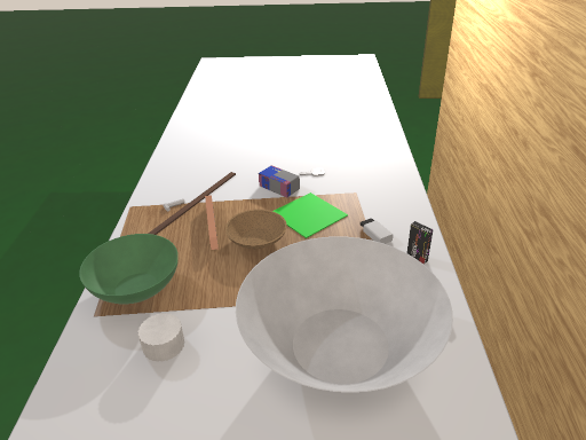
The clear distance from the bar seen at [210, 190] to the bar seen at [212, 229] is 2.2cm.
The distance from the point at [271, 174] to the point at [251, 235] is 15.0cm.
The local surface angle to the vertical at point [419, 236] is 0°.
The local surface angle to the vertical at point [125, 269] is 52°.
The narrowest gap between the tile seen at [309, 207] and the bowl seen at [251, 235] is 2.3cm.
